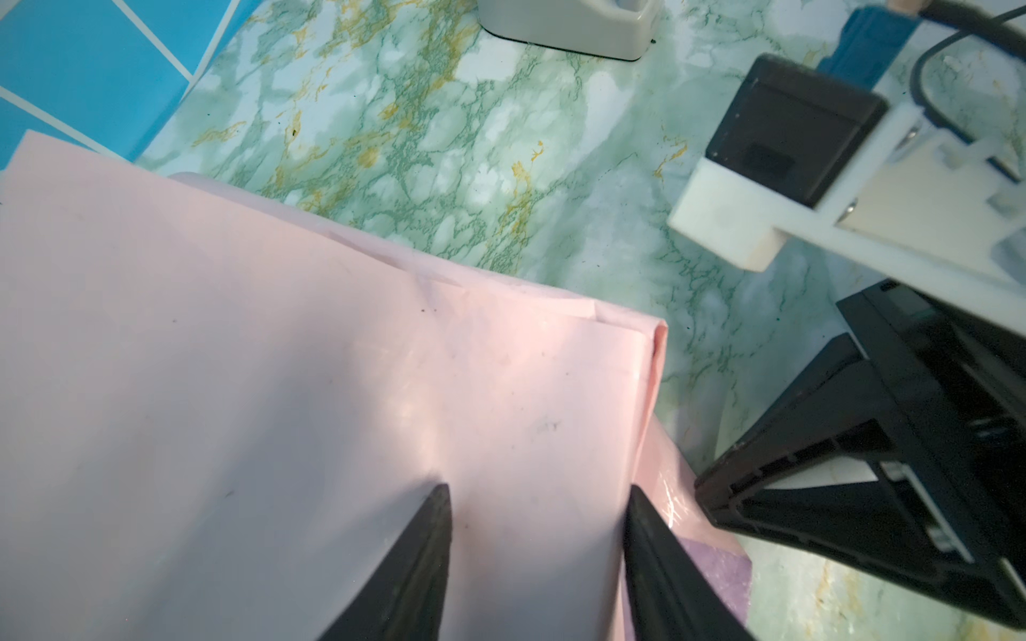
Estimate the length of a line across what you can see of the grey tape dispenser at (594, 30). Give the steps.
Actual span ≈ 11.0 cm
Edges: (486, 30), (653, 30)
Apparent span = 653 - 486 = 167 px
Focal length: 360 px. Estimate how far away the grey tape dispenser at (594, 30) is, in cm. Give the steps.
Distance = focal length · actual span / apparent span = 360 · 11.0 / 167 = 23.7 cm
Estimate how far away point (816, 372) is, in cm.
12.3
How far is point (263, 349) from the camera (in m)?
0.11
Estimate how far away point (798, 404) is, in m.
0.12
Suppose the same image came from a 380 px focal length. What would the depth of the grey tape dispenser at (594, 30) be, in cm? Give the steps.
Distance = focal length · actual span / apparent span = 380 · 11.0 / 167 = 25.0 cm
